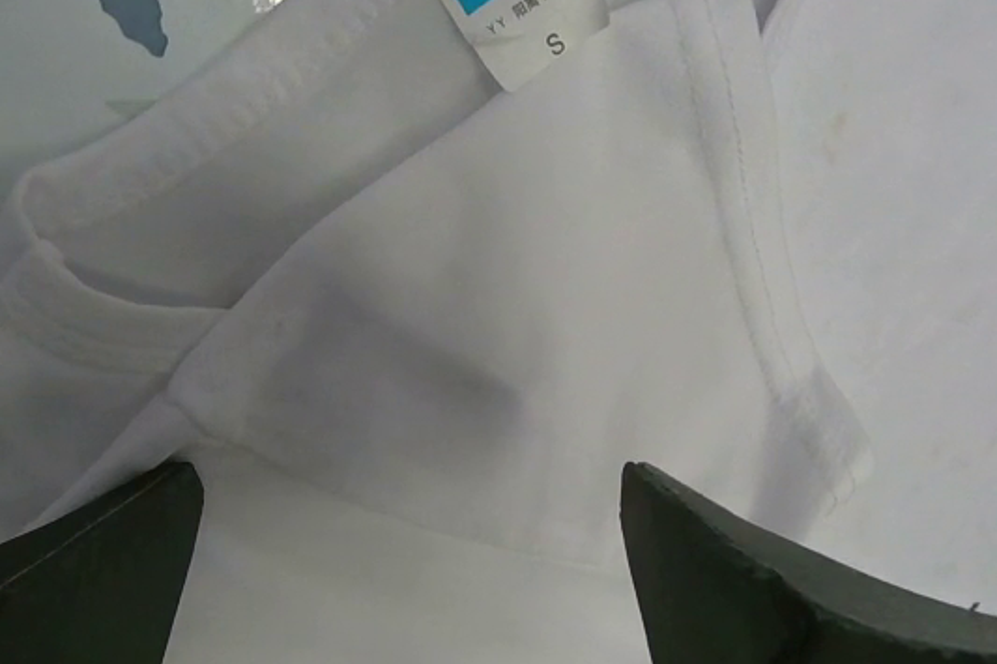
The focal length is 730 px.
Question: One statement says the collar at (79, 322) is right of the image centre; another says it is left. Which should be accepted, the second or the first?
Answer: the second

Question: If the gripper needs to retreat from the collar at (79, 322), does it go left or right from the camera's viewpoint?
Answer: right

